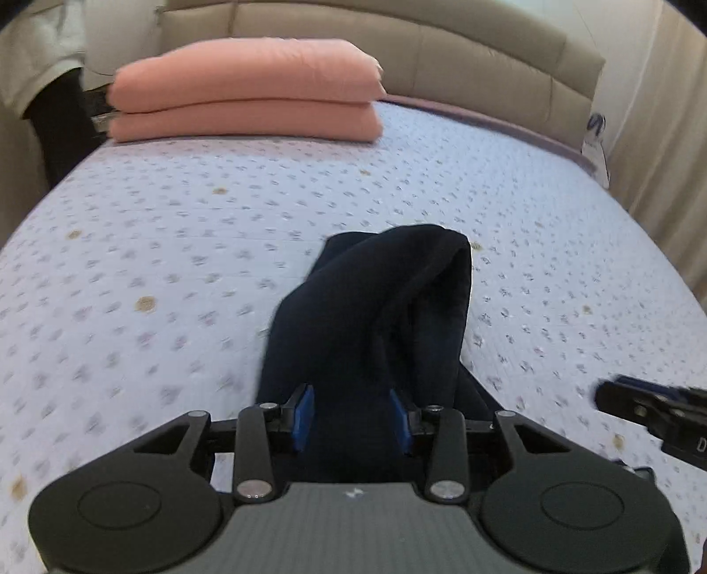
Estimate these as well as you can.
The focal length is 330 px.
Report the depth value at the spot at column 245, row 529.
4.6 centimeters
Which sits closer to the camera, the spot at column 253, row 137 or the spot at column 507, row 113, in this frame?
the spot at column 253, row 137
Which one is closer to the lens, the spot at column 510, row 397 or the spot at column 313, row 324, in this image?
the spot at column 313, row 324
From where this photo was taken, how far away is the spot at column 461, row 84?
100.1 centimeters
